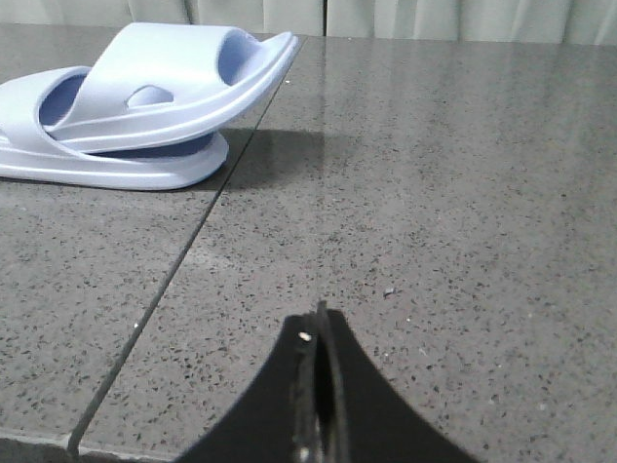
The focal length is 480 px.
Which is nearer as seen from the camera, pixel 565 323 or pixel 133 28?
pixel 565 323

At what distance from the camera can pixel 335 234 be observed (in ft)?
0.966

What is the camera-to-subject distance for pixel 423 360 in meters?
0.217

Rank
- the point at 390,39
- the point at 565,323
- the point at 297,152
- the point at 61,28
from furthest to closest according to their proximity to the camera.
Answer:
the point at 61,28 → the point at 390,39 → the point at 297,152 → the point at 565,323

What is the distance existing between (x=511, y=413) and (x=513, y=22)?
2.002 feet

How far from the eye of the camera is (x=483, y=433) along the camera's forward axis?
0.618 ft

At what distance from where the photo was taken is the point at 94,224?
0.305 meters

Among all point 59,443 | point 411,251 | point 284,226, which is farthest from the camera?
point 284,226

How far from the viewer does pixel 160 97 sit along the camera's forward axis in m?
0.310

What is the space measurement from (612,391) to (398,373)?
0.088 m

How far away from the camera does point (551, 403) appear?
19.9 centimetres

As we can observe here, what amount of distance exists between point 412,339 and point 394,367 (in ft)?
0.064

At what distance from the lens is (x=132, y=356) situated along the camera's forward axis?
21.9 centimetres

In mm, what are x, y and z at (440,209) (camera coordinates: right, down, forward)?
(87, -15, 318)

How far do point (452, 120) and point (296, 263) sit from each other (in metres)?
0.249

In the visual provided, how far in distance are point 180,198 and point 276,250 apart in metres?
0.092

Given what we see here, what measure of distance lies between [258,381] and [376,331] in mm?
154

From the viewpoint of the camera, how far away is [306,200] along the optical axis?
327mm

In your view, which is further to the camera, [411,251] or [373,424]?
[411,251]

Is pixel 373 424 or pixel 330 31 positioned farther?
pixel 330 31

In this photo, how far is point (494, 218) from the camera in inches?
12.15

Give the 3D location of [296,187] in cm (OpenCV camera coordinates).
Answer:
(-0.8, -3.1, 34.0)

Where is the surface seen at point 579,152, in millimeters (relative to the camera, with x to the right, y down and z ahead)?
(216, -63, 386)
